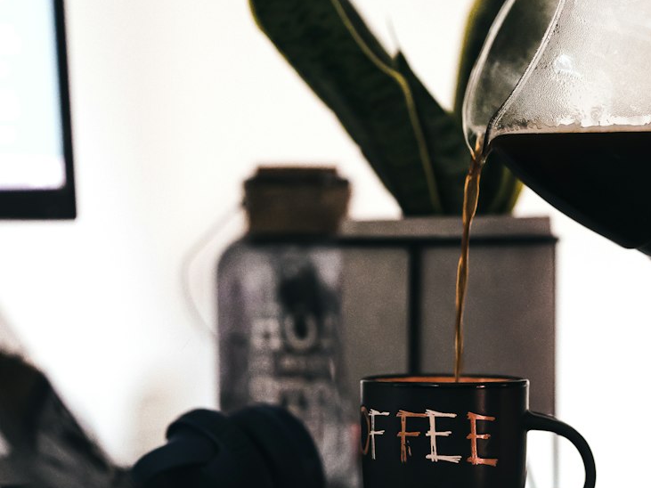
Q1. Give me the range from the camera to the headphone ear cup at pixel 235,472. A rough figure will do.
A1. 79 centimeters.

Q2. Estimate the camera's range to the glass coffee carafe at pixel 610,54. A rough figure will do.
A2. 73 centimeters.

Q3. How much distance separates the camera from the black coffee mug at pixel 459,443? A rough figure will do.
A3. 74 centimeters.

